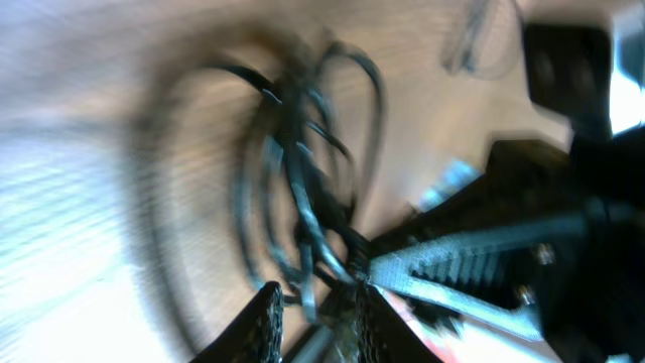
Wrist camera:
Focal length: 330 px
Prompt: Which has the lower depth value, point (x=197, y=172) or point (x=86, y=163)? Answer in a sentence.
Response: I'd say point (x=86, y=163).

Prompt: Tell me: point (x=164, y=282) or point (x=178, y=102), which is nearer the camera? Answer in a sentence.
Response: That's point (x=178, y=102).

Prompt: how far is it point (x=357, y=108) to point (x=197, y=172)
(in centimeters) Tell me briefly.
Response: 14.8 cm

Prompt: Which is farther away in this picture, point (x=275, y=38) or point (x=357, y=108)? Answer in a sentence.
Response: Point (x=357, y=108) is deeper.

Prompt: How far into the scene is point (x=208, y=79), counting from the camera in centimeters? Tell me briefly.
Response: Roughly 13.5 cm.

